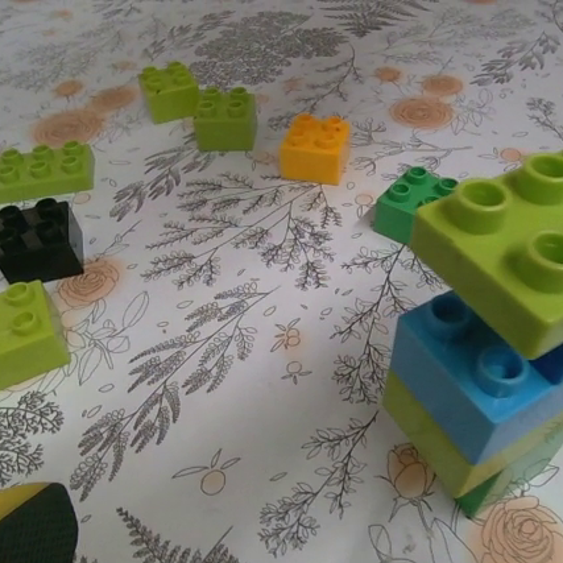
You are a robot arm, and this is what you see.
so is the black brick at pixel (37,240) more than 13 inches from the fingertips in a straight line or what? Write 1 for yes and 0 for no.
0
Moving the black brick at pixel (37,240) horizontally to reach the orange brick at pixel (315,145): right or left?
Right.
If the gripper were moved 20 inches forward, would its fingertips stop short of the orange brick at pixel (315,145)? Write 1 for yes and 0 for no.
0
